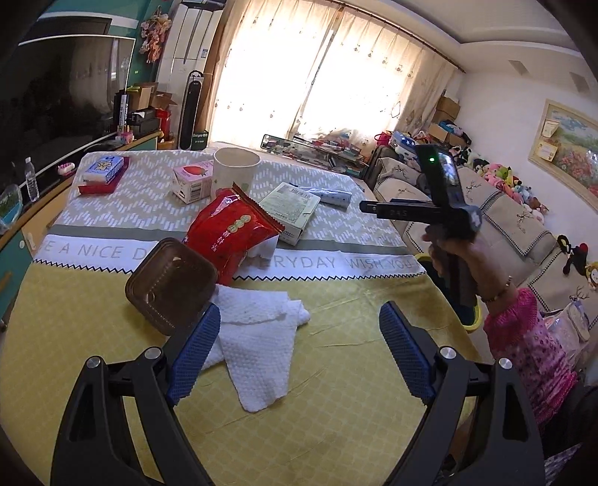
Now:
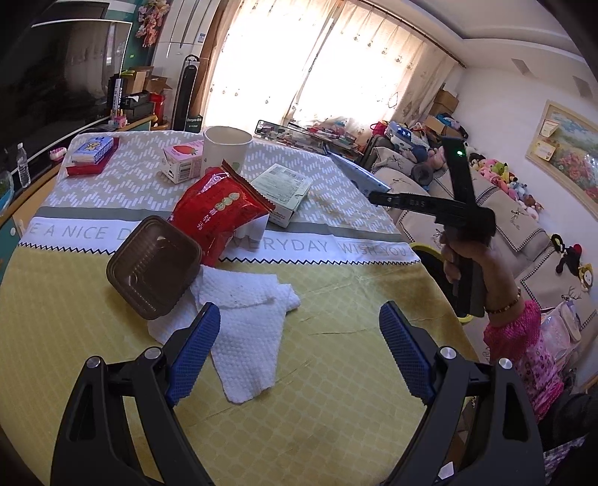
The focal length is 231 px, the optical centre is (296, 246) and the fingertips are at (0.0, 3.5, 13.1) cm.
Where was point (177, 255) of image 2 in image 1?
[193, 275]
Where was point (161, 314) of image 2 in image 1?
[179, 330]
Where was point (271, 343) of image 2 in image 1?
[283, 356]
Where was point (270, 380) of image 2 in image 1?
[282, 389]
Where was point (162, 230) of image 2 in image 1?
[178, 251]
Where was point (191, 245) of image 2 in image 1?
[207, 265]
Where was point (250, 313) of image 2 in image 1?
[264, 328]
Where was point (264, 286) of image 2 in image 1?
[276, 302]
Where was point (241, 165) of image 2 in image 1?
[250, 185]
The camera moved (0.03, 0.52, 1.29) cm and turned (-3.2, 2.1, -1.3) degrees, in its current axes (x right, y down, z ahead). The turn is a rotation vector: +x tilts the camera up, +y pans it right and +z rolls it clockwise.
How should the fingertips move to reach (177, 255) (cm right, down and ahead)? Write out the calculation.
In image 1: (193, 275)
Lens distortion: small
With the camera's turn undone = (193, 275) rotated by (3.2, -2.1, 1.3) degrees = (183, 260)
Parallax in x = 183 - 177 = 6 px, too small to triangulate
Estimated depth ≈ 16.6 cm
Right of the camera ≈ -9.5 cm
Down from the camera ≈ 0.7 cm
Offset = (right, down, depth) - fingertips = (-9.5, 0.7, 16.6) - (0.0, 3.5, 13.1) = (-9.5, -2.8, 3.5) cm
Would closing now pinch that exact spot? no
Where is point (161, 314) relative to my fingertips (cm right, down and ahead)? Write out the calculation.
In image 1: (179, 330)
Lens distortion: too large to triangulate
Estimated depth ≈ 14.6 cm
Right of the camera ≈ -10.2 cm
Down from the camera ≈ 5.1 cm
Offset = (right, down, depth) - fingertips = (-10.2, 5.1, 14.6) - (0.0, 3.5, 13.1) = (-10.2, 1.6, 1.5) cm
Would closing now pinch that exact spot? no
